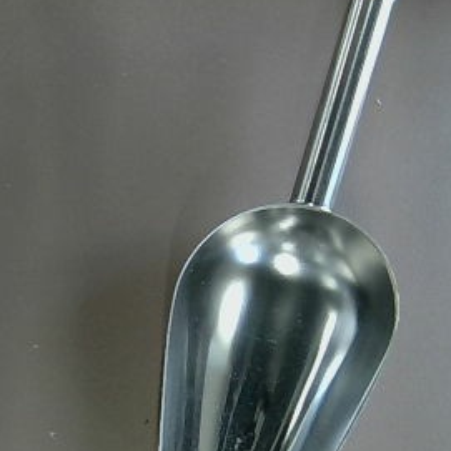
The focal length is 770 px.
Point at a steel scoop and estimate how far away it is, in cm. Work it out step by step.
Location: (283, 302)
Edges: (226, 221), (393, 288)
Apparent span = sqrt((393 - 226)**2 + (288 - 221)**2) = 180 px
True span ~ 7.7 cm
Depth = focal length * true span / apparent span = 770 * 7.7 / 180 = 32.9 cm
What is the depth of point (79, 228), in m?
0.368
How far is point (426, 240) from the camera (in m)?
0.373
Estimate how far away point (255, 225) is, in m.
0.332
